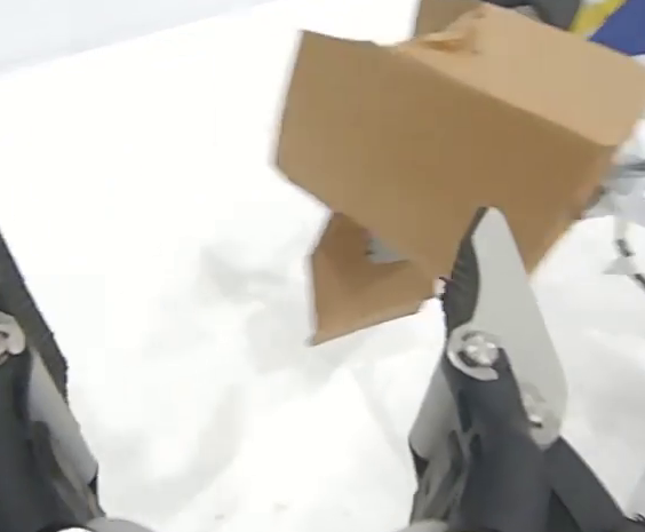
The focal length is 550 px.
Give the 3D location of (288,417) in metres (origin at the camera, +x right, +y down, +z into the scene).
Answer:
(-0.024, 0.105, 0.395)

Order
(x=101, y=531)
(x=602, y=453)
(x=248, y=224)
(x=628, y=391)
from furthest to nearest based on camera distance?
(x=628, y=391), (x=602, y=453), (x=248, y=224), (x=101, y=531)

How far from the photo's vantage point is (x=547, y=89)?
187 mm

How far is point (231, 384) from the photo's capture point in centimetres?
38.7

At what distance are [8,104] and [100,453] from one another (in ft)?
0.919

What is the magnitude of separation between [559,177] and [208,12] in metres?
1.610

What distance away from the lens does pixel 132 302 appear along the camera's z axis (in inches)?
15.02

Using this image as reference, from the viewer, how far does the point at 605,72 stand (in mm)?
201

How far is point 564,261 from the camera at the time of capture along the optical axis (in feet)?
1.951

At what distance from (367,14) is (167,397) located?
1.746ft

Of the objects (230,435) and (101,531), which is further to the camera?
(230,435)

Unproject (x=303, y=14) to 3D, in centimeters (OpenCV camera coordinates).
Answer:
(-2.1, -29.4, 62.0)

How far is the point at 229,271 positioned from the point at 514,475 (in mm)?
363

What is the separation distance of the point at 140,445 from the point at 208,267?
0.138 meters

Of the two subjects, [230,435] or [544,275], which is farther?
[544,275]

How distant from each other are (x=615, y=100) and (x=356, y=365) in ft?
0.952

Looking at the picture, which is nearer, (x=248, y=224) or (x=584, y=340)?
(x=248, y=224)

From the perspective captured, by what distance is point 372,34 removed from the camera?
2.145 feet

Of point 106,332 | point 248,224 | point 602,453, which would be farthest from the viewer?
point 602,453

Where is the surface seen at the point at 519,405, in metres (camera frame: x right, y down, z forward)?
(0.029, 0.021, 0.087)

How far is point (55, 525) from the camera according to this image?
0.216 ft

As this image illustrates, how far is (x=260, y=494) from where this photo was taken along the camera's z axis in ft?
1.190

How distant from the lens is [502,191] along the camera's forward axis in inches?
7.39
